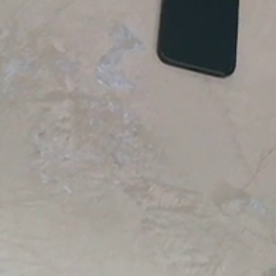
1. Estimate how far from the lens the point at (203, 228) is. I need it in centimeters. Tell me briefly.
The camera is separated from the point at (203, 228) by 47.5 centimeters.
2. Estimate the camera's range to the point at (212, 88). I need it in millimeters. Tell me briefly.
From the lens, the point at (212, 88) is about 510 millimeters away.
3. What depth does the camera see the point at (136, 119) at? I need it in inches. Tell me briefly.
The point at (136, 119) sits 18.8 inches from the camera.
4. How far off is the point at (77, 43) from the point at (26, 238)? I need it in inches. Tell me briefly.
The real-world distance between the point at (26, 238) and the point at (77, 43) is approximately 6.0 inches.
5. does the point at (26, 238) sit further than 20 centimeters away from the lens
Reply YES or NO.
YES
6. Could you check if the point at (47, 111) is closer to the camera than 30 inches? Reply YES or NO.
YES
